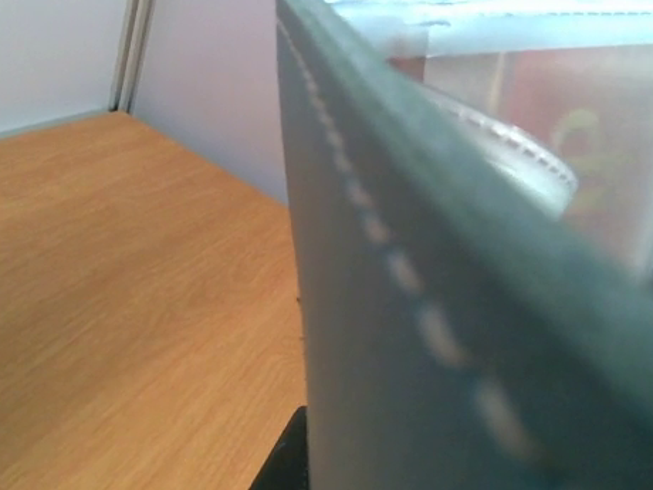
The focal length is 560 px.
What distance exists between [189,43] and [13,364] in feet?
1.847

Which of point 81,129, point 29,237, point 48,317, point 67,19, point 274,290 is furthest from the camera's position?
point 81,129

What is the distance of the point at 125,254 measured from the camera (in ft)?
2.069

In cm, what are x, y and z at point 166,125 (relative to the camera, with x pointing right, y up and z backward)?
(-26.4, 19.8, -92.1)

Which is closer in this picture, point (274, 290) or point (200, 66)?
point (274, 290)

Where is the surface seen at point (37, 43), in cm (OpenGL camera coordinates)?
(-38.5, 26.9, -74.0)

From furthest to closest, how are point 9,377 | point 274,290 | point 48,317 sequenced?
point 274,290 > point 48,317 > point 9,377

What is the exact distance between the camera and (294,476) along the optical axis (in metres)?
0.069

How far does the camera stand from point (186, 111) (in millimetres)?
895

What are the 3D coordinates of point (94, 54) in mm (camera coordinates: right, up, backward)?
(-350, 287, -837)

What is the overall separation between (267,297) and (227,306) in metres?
0.055

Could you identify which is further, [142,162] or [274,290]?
[142,162]

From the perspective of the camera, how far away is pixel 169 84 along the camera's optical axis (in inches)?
35.13

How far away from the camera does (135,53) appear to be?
88.5cm

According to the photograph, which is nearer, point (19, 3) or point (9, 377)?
point (9, 377)

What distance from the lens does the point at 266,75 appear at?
0.818 m

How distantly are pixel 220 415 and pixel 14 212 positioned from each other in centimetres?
33.8

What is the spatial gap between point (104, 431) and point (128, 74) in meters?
0.639

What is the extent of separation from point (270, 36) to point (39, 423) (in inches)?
23.02

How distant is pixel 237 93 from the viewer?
2.775ft

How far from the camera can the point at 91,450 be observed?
432 mm

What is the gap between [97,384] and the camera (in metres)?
0.482

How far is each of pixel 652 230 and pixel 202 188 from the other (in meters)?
0.747
